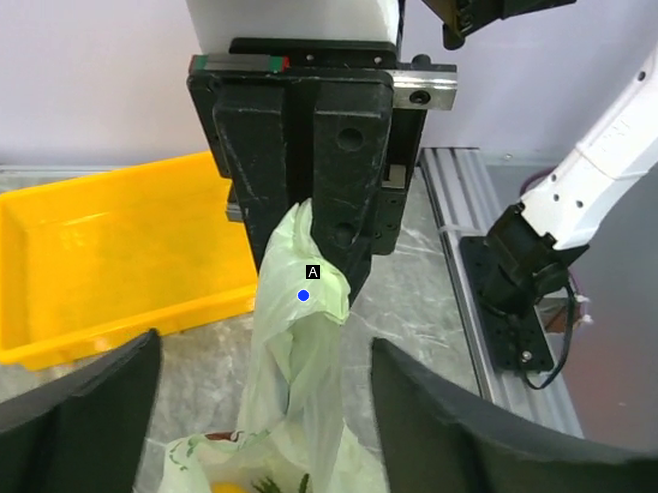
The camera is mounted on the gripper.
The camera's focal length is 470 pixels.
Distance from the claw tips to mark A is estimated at 0.8 inches.
